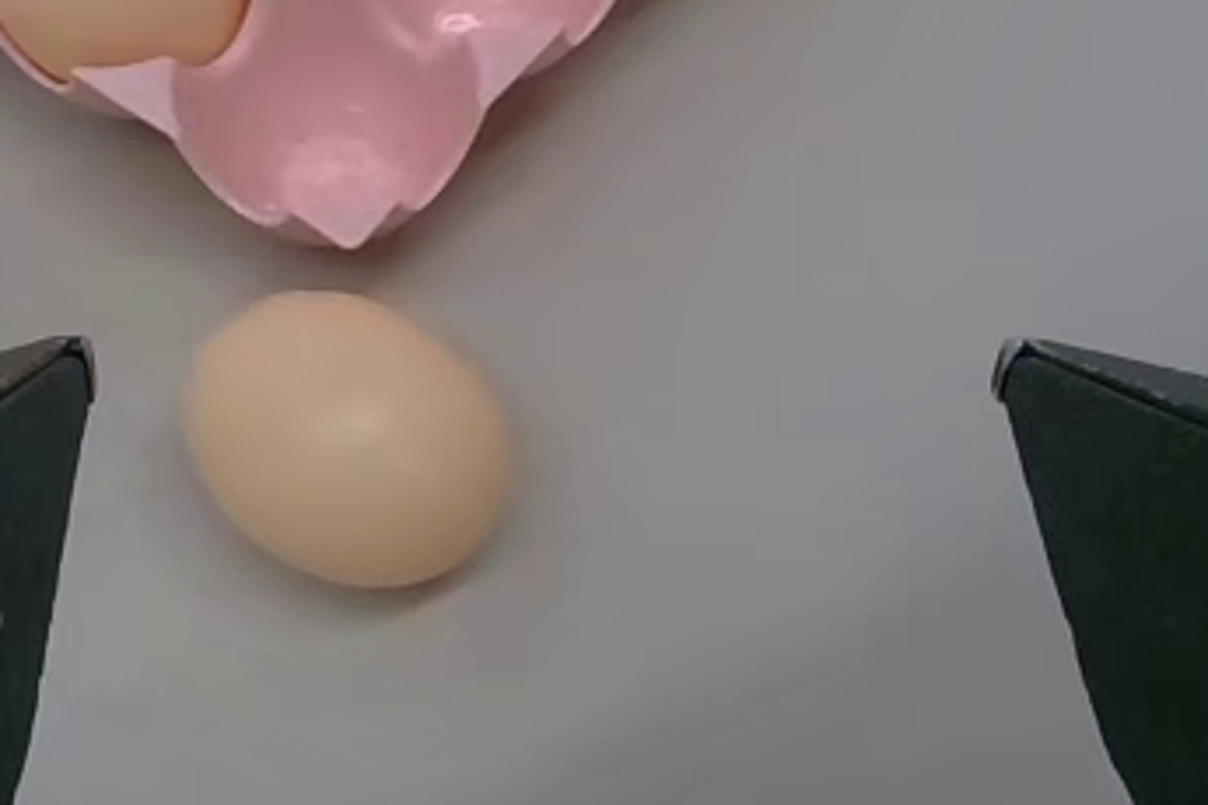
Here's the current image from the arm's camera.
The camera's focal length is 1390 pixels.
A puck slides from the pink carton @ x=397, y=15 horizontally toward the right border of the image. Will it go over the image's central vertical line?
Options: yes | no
yes

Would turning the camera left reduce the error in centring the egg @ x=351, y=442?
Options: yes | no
yes

